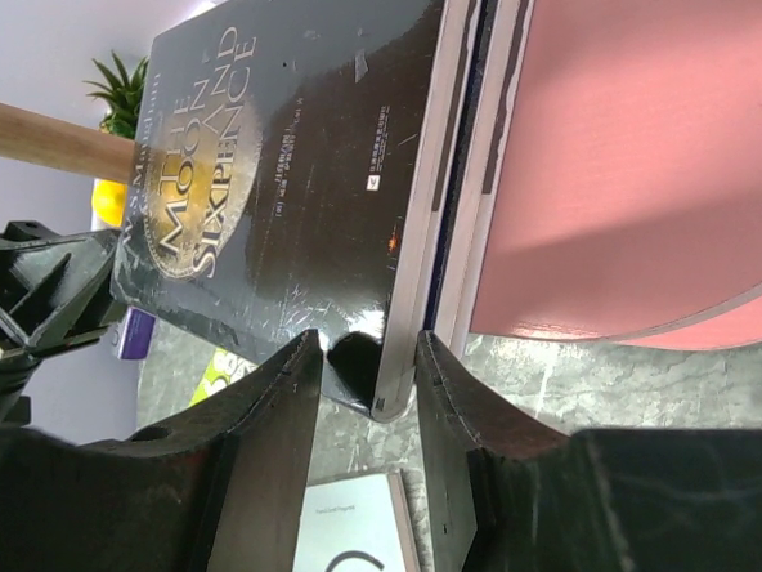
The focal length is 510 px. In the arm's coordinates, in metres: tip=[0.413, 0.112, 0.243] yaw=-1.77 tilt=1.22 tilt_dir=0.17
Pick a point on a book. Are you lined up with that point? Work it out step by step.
Book: pixel (355, 541)
Where the gripper would land if lowered straight down: (366, 343)
Gap right in the image: about -0.229 m
Gap up in the image: about -0.146 m
Image right, in the arm's axes = (cos(yaw), sin(yaw)) = (cos(-1.77), sin(-1.77)) = (-0.198, -0.980)
Image up, in the arm's axes = (-sin(yaw), cos(yaw)) = (0.980, -0.198)
Move = gap right * image right + gap up * image up = -0.229 * (-0.198, -0.980) + (-0.146) * (0.980, -0.198) = (-0.098, 0.253) m
Goal = tip + move = (0.413, 0.112) + (-0.098, 0.253) = (0.315, 0.365) m
Distance to move = sqrt((-0.098)^2 + 0.253^2) = 0.271 m
Lined up (within 0.02 m)? 0.271 >= 0.02, so no
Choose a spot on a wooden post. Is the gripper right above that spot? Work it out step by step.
Wooden post: pixel (1, 129)
Where the gripper would land if lowered straight down: (366, 343)
Gap right in the image: about -0.225 m
Gap up in the image: about 0.125 m
Image right, in the arm's axes = (cos(yaw), sin(yaw)) = (cos(-1.77), sin(-1.77)) = (-0.198, -0.980)
Image up, in the arm's axes = (-sin(yaw), cos(yaw)) = (0.980, -0.198)
Move = gap right * image right + gap up * image up = -0.225 * (-0.198, -0.980) + 0.125 * (0.980, -0.198) = (0.167, 0.196) m
Goal = tip + move = (0.413, 0.112) + (0.167, 0.196) = (0.580, 0.308) m
Distance to move = sqrt(0.167^2 + 0.196^2) = 0.257 m
Lined up (within 0.02 m)? 0.257 >= 0.02, so no
